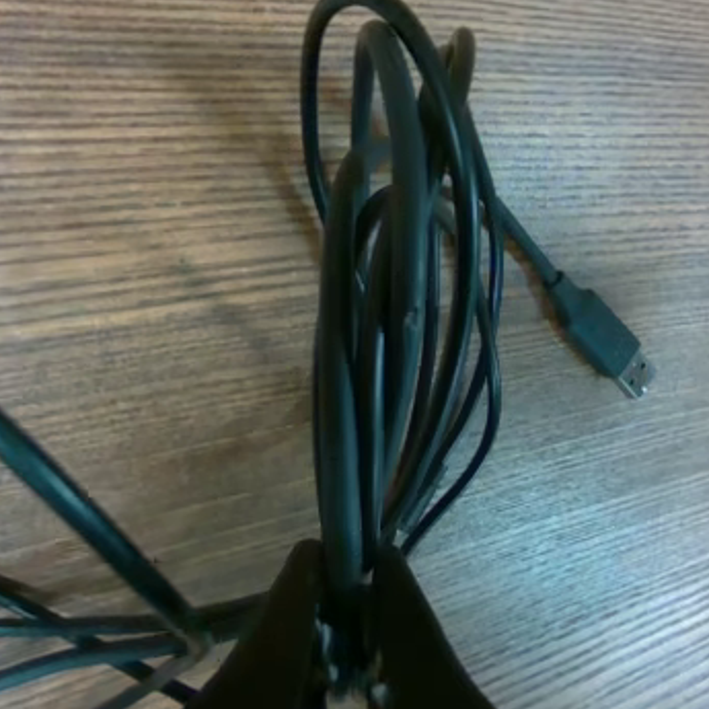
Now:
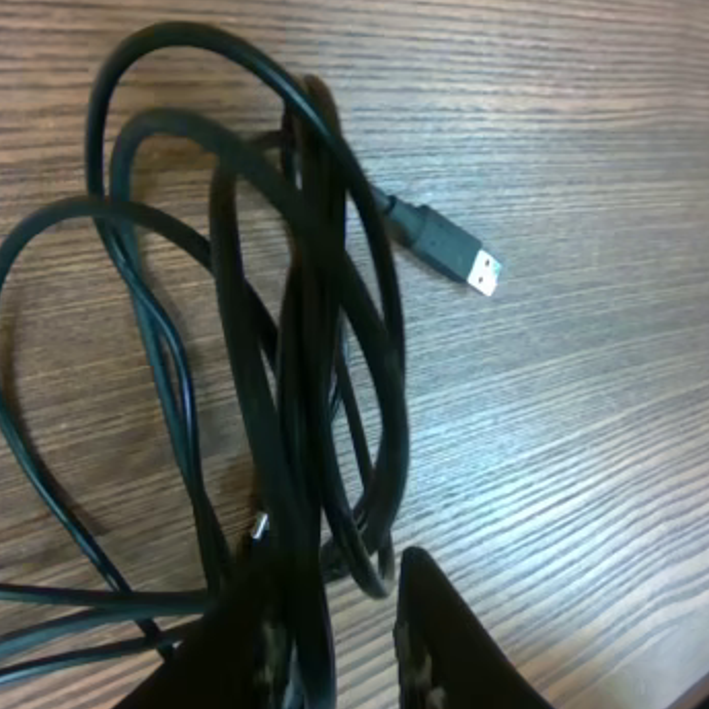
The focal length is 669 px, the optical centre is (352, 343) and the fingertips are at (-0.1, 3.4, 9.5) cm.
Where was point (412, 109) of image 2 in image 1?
[626, 231]
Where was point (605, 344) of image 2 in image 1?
out of view
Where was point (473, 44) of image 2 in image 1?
[683, 168]
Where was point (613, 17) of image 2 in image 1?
out of view
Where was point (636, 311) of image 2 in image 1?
out of view
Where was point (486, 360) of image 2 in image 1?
[677, 463]
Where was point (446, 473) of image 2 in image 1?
[634, 573]
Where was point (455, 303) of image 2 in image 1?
[652, 408]
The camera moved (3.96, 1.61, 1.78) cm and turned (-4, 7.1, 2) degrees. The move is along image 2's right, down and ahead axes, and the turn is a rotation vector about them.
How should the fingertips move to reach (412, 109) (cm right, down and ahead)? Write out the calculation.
In image 1: (626, 231)
Lens distortion: small
With the camera's turn undone = (626, 231) rotated by (4, -7.1, -2) degrees = (532, 180)
Shift in x = 532 - 412 = 120 px
Pixels from centre = 532 - 352 = 180 px
Depth = (focal length × move right - pixels from centre × move ahead) / shift = (669 × 3.96 - 180 × 1.78) / 120 = (2649.24 - 320.4) / 120 = 2328.84 / 120 = 19.4 cm
Right of the camera = (x - centre x) × depth / focal length = (412 - 352) × 19.4 / 669 = 1.7 cm
Down from the camera = (y - centre y) × depth / focal length = (109 - 343) × 19.4 / 669 = -6.8 cm
From the fingertips = (right, down, depth) - fingertips = (1.7, -6.8, 19.4) - (-0.1, 3.4, 9.5) = (1.8, -10.2, 9.9) cm
Between the fingers? no
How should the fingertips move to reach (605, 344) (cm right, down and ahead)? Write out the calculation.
In image 1: out of view, so can't triangulate
Estimated depth ≈ 26.9 cm
Right of the camera = (x - centre x) × depth / focal length = (605 - 352) × 26.9 / 669 = 10.2 cm
Down from the camera = (y - centre y) × depth / focal length = (344 - 343) × 26.9 / 669 = 0.0 cm
From the fingertips = (right, down, depth) - fingertips = (10.2, 0.0, 26.9) - (-0.1, 3.4, 9.5) = (10.3, -3.4, 17.4) cm
Between the fingers? no
